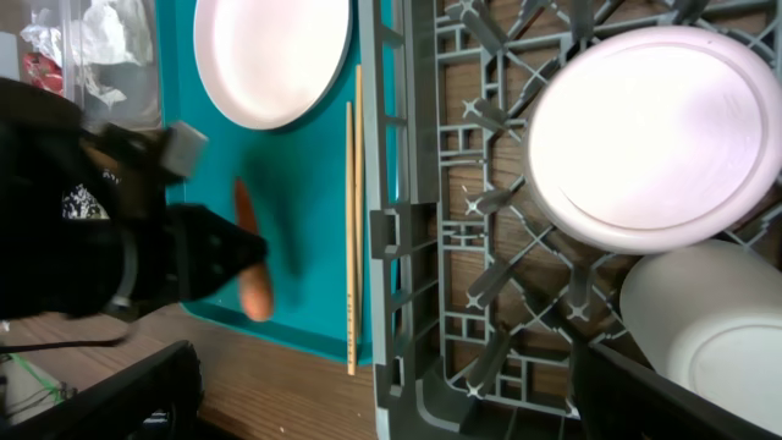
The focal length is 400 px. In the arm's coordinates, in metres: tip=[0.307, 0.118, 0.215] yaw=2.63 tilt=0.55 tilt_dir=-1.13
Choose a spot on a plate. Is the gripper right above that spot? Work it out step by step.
Plate: pixel (270, 43)
Where the gripper would land: (521, 235)
Error right in the picture ≈ -0.237 m
Error up in the picture ≈ 0.165 m
Picture right, in the arm's axes = (cos(yaw), sin(yaw)) = (cos(2.63), sin(2.63)) = (-0.872, 0.490)
Picture up, in the arm's axes = (-sin(yaw), cos(yaw)) = (-0.490, -0.872)
Move = error right * picture right + error up * picture up = -0.237 * (-0.872, 0.490) + 0.165 * (-0.490, -0.872) = (0.126, -0.260) m
Goal = tip + move = (0.307, 0.118) + (0.126, -0.260) = (0.433, -0.142) m
Distance to move = sqrt(0.126^2 + (-0.260)^2) = 0.289 m
Lined up (within 0.02 m)? 0.289 >= 0.02, so no
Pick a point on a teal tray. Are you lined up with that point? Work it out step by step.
Teal tray: pixel (286, 159)
Where the gripper would land: (521, 235)
Error right in the picture ≈ -0.222 m
Error up in the picture ≈ 0.055 m
Picture right, in the arm's axes = (cos(yaw), sin(yaw)) = (cos(2.63), sin(2.63)) = (-0.872, 0.490)
Picture up, in the arm's axes = (-sin(yaw), cos(yaw)) = (-0.490, -0.872)
Move = error right * picture right + error up * picture up = -0.222 * (-0.872, 0.490) + 0.055 * (-0.490, -0.872) = (0.167, -0.157) m
Goal = tip + move = (0.307, 0.118) + (0.167, -0.157) = (0.474, -0.039) m
Distance to move = sqrt(0.167^2 + (-0.157)^2) = 0.229 m
Lined up (within 0.02 m)? 0.229 >= 0.02, so no
